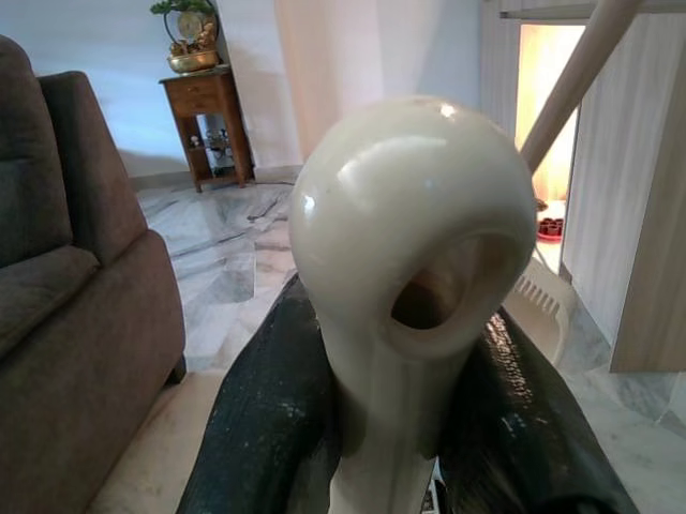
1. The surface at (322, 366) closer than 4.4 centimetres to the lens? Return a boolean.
false
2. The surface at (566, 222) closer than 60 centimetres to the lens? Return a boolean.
false
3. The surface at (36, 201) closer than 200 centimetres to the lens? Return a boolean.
true
